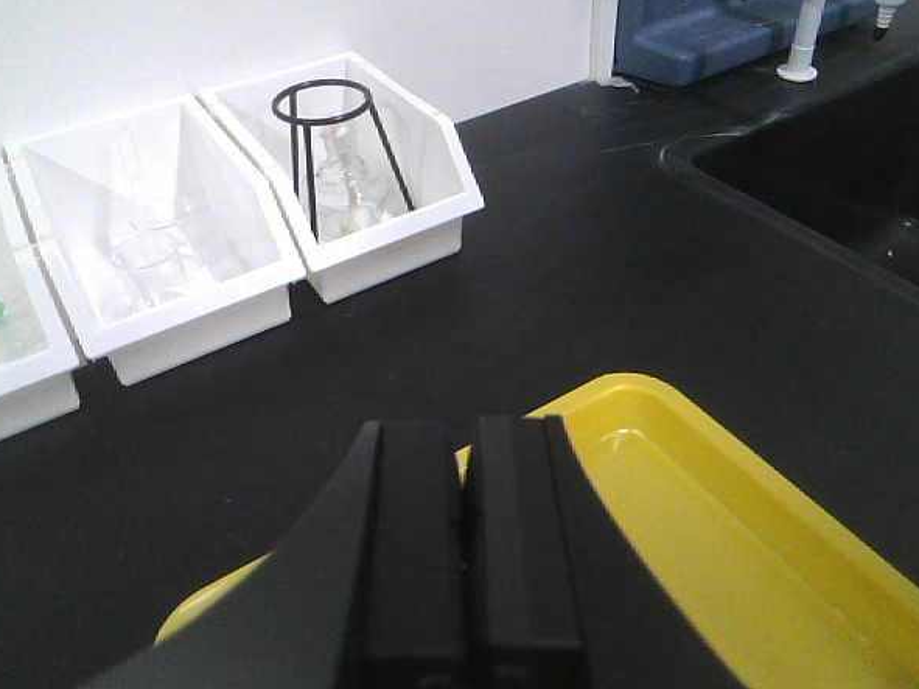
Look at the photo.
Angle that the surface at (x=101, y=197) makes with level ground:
83 degrees
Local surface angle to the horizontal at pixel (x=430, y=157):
83 degrees
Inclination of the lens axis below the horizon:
43 degrees
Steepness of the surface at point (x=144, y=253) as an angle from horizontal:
5 degrees
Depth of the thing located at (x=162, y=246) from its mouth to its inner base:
10.2 cm
